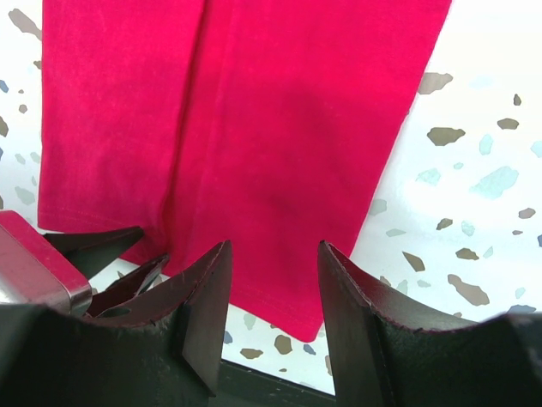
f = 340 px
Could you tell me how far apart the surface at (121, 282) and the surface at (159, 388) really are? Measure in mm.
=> Straight line: 147 mm.
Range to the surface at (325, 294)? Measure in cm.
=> That's 12.8 cm.
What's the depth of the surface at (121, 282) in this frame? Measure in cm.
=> Approximately 19.6 cm.
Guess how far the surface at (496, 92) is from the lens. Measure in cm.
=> The surface at (496, 92) sits about 17.5 cm away.
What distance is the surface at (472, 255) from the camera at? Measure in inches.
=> It's roughly 8.1 in from the lens.
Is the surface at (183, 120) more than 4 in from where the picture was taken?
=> Yes
